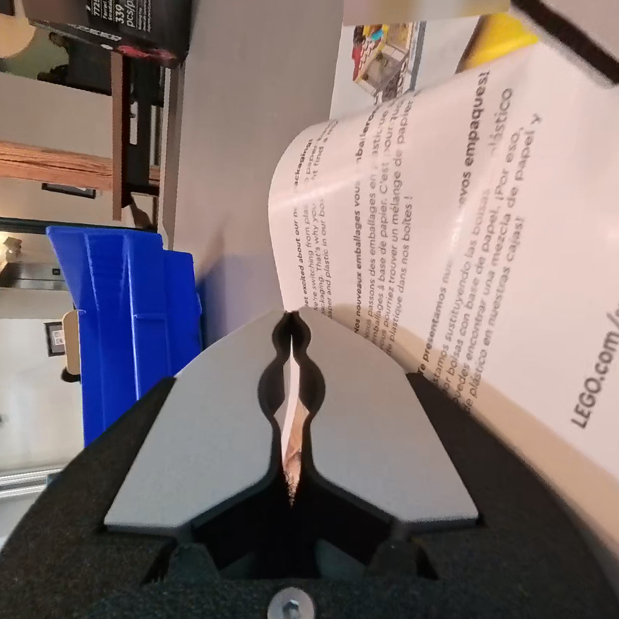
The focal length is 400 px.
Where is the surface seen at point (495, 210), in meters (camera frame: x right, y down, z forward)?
(0.037, -0.020, 0.083)

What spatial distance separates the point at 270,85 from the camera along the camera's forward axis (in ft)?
0.673

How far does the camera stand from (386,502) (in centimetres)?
6.5

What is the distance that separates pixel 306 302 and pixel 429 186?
6.3 cm

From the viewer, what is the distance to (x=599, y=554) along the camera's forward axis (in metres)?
0.064

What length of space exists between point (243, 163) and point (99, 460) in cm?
20.7

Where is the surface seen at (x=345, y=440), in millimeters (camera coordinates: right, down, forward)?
(7, 26, 77)

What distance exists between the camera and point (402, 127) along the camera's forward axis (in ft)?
0.349

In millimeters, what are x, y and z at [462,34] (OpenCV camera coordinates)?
(34, -61, 96)

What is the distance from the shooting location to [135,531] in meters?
0.060

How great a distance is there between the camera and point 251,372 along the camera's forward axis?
3.75 inches

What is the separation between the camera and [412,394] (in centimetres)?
8.9

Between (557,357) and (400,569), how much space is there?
45 millimetres

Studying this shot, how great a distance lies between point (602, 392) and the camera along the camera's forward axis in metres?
0.065

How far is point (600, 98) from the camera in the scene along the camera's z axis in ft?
0.220
